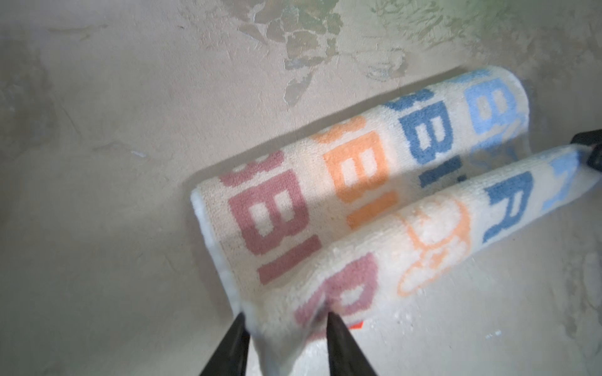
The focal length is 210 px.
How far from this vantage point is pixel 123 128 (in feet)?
0.45

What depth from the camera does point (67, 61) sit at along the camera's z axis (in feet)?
0.45

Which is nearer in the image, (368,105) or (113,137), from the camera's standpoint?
(113,137)

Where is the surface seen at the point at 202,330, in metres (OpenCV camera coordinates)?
(-0.053, 0.085, 0.128)

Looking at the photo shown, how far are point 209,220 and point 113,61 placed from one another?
0.12 metres

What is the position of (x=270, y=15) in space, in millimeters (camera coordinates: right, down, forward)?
(-15, -125, 170)

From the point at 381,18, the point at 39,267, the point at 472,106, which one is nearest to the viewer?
the point at 39,267

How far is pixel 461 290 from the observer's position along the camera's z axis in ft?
0.53

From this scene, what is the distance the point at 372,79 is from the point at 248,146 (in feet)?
0.39

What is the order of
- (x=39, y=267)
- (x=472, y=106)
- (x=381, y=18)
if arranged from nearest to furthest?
(x=39, y=267), (x=472, y=106), (x=381, y=18)

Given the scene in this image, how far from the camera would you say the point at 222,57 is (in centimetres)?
15.7

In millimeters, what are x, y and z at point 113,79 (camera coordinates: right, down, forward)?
(-117, -64, 141)

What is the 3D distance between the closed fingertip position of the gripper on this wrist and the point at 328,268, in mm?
24

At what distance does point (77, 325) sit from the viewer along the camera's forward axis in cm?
11.8

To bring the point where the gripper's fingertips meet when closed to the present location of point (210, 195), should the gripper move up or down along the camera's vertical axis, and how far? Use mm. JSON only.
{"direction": "up", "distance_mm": 43}

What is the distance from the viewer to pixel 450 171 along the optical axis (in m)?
0.16

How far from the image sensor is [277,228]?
125mm

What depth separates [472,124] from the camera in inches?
6.30

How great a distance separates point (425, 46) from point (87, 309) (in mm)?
312

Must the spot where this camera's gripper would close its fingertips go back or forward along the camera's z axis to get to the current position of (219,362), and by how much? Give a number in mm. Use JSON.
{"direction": "back", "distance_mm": 31}

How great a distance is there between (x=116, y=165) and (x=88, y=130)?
2.8 centimetres

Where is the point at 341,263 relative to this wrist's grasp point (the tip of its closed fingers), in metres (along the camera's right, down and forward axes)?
(0.026, -0.013, 0.009)

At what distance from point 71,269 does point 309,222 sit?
0.14m

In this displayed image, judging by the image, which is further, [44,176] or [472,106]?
[472,106]

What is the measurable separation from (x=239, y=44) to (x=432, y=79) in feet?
0.56

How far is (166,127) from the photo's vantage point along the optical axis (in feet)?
0.47

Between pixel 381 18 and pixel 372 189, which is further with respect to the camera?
pixel 381 18
